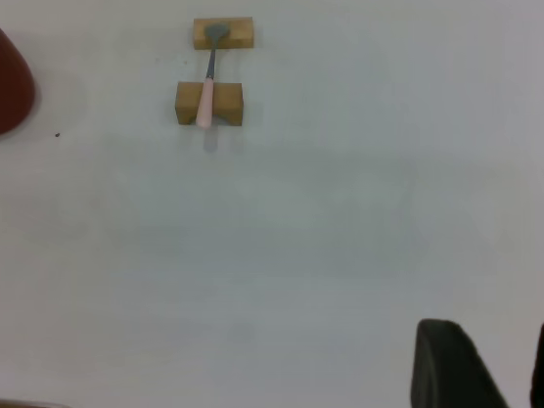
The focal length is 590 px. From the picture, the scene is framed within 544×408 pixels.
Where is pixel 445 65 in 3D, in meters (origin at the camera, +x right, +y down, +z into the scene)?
(0.175, -0.140, 0.606)

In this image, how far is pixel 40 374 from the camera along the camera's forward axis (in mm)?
452

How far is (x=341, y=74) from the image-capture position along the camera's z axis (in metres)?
0.597

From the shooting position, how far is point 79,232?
0.509 metres

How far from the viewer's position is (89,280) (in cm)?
48.8

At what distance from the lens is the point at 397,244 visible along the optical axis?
1.677 ft

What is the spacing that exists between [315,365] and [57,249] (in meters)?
0.234

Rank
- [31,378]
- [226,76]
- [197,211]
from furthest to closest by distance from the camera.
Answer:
[226,76], [197,211], [31,378]

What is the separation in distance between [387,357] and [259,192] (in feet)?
0.580

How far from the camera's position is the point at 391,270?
50.0 centimetres

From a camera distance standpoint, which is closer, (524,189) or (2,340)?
(2,340)

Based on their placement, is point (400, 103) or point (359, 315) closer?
point (359, 315)

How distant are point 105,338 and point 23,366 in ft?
0.205

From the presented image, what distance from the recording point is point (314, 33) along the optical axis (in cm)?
62.2

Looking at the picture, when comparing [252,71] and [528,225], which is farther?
[252,71]

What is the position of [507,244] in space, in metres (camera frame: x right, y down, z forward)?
(0.200, 0.034, 0.515)

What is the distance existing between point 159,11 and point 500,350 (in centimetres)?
46.4

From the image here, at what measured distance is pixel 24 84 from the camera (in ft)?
1.817

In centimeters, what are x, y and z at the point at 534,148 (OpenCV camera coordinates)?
(24.3, -5.2, 56.1)

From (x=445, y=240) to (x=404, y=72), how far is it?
0.184 m

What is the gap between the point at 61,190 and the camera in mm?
528

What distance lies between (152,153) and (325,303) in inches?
8.28

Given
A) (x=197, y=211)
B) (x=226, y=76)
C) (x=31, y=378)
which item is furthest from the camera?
(x=226, y=76)
